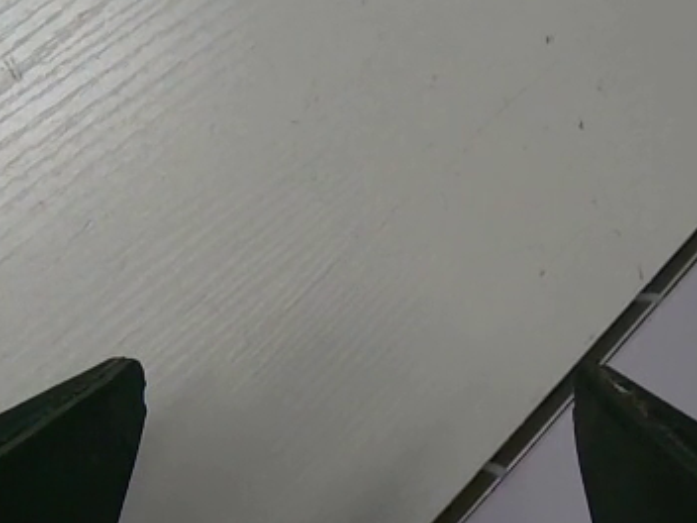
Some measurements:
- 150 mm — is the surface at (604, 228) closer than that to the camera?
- No.
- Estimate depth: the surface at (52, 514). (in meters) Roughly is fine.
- 0.11 m.
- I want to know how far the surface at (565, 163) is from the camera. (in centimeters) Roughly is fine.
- 30 cm.
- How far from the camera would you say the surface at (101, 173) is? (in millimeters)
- 242 mm.
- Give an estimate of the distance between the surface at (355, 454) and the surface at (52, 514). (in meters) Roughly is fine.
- 0.17 m.
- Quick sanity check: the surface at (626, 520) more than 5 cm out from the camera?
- Yes.
